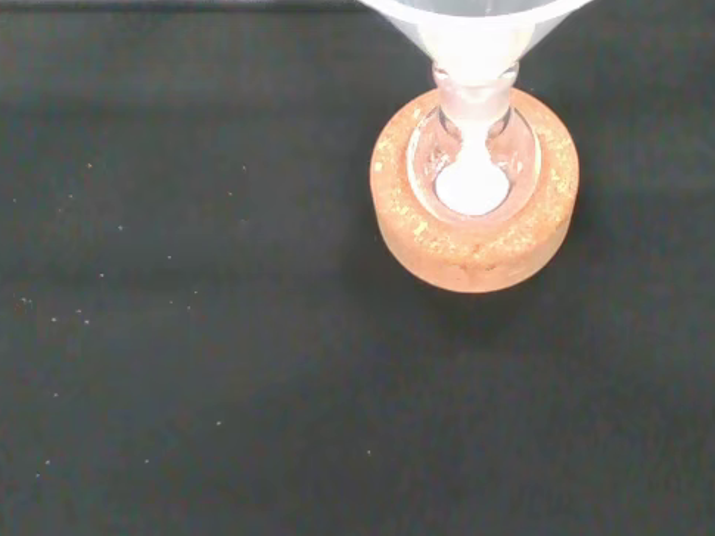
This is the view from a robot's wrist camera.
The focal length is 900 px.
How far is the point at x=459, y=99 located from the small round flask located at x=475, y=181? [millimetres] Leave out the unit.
48

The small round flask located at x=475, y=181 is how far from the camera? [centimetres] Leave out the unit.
33.1

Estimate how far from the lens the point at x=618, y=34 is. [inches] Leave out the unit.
15.3

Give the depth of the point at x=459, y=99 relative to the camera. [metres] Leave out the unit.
0.289

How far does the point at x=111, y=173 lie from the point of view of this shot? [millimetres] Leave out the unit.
387

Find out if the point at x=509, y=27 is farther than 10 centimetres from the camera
Yep.

